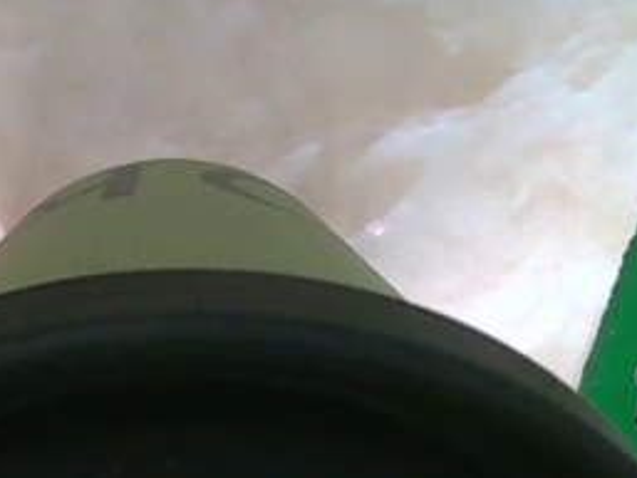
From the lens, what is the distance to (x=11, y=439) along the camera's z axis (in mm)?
64

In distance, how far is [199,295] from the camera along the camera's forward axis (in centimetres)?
6.6

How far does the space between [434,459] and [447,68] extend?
4.32 inches

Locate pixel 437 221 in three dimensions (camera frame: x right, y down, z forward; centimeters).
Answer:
(2.0, -0.3, 17.8)

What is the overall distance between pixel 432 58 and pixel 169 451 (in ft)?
0.386

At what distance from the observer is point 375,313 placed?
6.9cm

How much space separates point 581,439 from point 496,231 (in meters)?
0.112

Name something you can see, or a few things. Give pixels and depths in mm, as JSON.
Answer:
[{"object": "black lid", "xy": [189, 466], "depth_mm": 62}]

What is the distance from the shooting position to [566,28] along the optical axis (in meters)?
0.171

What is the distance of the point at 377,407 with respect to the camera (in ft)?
0.230

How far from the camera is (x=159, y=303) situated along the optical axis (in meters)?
0.065

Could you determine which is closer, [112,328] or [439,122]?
[112,328]

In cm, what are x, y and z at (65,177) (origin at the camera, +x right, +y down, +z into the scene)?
(-4.3, -1.1, 16.4)

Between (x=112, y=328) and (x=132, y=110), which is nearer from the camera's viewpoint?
(x=112, y=328)

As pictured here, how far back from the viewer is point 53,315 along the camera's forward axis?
6.4cm

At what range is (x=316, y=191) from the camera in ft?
0.565

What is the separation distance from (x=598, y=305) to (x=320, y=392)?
129 mm
